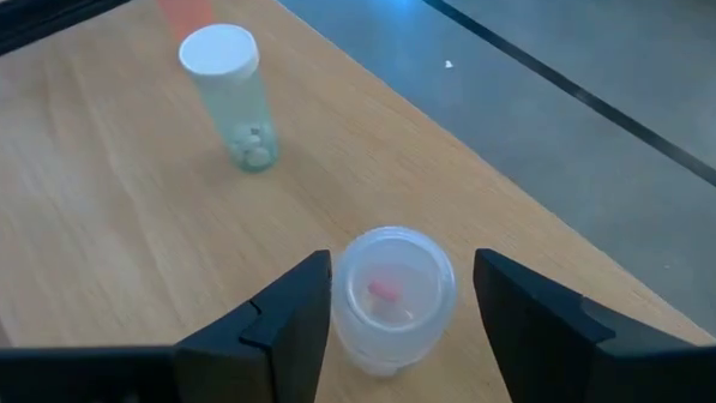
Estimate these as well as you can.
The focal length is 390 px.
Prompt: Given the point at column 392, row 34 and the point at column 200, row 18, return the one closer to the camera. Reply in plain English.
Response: The point at column 200, row 18 is the nearer one.

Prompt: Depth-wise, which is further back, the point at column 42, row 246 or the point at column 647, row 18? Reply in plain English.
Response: That's the point at column 647, row 18.

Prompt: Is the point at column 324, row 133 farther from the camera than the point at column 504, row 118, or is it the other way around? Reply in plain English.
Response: The point at column 504, row 118 is farther.

